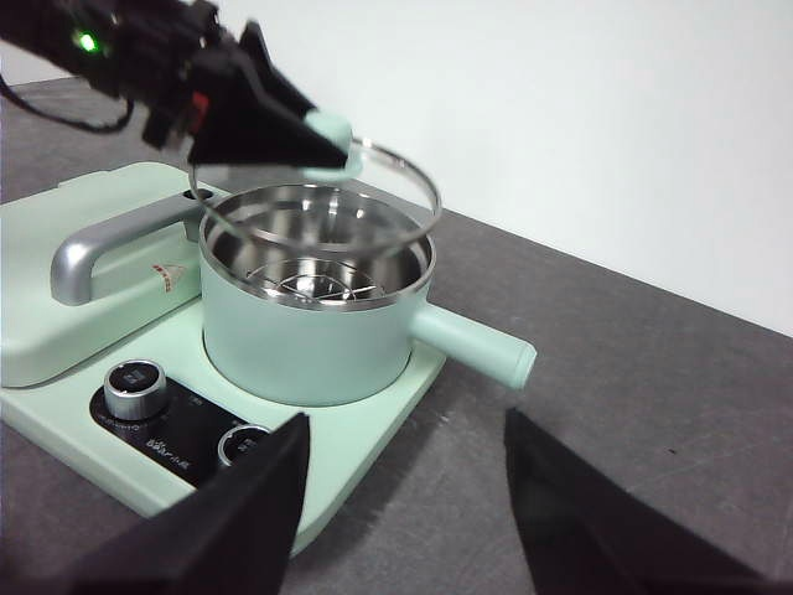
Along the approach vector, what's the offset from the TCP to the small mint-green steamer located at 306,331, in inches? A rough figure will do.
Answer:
8
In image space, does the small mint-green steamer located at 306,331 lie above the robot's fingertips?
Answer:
Yes
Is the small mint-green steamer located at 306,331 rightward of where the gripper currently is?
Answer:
No
